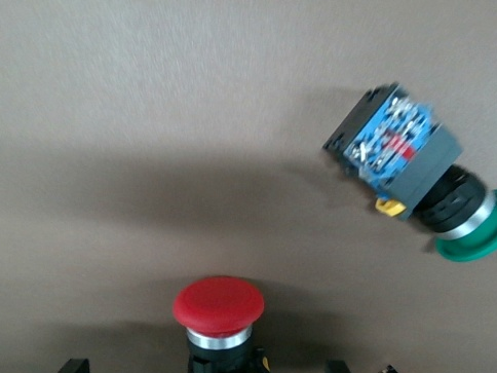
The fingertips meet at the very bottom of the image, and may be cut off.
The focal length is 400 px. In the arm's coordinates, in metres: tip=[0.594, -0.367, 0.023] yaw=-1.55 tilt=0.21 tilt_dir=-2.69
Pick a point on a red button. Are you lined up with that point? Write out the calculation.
Red button: at (223, 363)
Where the gripper would land: (207, 361)
Error right in the image: about 0.006 m
Error up in the image: about -0.002 m
Image right, in the arm's axes = (cos(yaw), sin(yaw)) = (cos(-1.55), sin(-1.55)) = (0.021, -1.000)
Image up, in the arm's axes = (-sin(yaw), cos(yaw)) = (1.000, 0.021)
Move = error right * image right + error up * image up = 0.006 * (0.021, -1.000) + (-0.002) * (1.000, 0.021) = (-0.002, -0.006) m
Target = tip + move = (0.594, -0.367) + (-0.002, -0.006) = (0.592, -0.373) m
Length of the move = sqrt((-0.002)^2 + (-0.006)^2) = 0.006 m
Lined up (within 0.02 m)? 0.006 < 0.02, so yes
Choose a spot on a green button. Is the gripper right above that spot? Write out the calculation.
Green button: at (425, 177)
Where the gripper would land: (207, 361)
Error right in the image: about 0.090 m
Error up in the image: about 0.075 m
Image right, in the arm's axes = (cos(yaw), sin(yaw)) = (cos(-1.55), sin(-1.55)) = (0.021, -1.000)
Image up, in the arm's axes = (-sin(yaw), cos(yaw)) = (1.000, 0.021)
Move = error right * image right + error up * image up = 0.090 * (0.021, -1.000) + 0.075 * (1.000, 0.021) = (0.077, -0.088) m
Target = tip + move = (0.594, -0.367) + (0.077, -0.088) = (0.671, -0.455) m
Length of the move = sqrt(0.077^2 + (-0.088)^2) = 0.117 m
Lined up (within 0.02 m)? 0.117 >= 0.02, so no
